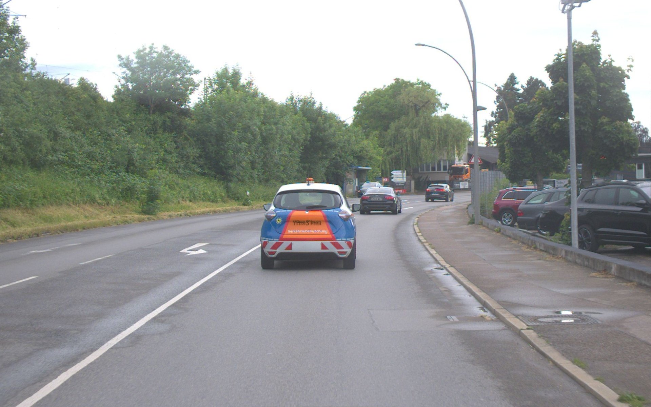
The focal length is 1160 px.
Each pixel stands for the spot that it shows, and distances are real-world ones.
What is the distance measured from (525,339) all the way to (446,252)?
1317cm

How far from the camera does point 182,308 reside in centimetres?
1377

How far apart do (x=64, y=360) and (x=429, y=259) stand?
1403cm

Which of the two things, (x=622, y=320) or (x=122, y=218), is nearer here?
(x=622, y=320)

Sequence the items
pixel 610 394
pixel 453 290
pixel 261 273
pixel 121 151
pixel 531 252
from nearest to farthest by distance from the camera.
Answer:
pixel 610 394, pixel 453 290, pixel 261 273, pixel 531 252, pixel 121 151

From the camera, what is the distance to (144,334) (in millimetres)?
11547

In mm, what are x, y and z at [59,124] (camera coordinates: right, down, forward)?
(-10237, -2898, 45149)

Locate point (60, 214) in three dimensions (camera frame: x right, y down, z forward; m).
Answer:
(-8.63, 0.51, 38.12)

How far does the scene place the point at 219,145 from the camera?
70641 mm

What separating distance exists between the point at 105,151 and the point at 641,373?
42.0 m

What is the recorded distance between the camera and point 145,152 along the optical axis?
181 feet

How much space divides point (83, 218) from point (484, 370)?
98.7 ft

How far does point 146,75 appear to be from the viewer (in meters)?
63.2

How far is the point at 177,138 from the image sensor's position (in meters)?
62.9

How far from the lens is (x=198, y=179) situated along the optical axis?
6346cm

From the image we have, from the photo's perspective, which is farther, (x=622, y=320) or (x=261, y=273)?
(x=261, y=273)

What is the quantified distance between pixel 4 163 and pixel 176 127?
2928cm

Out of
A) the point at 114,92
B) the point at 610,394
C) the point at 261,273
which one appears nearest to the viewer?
the point at 610,394

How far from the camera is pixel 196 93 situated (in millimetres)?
64495

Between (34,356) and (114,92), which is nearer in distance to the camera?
(34,356)

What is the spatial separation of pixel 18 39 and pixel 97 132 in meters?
6.73

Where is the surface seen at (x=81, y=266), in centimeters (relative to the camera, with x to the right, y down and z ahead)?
(-424, 118, 2039)

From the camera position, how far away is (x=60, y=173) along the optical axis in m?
42.9
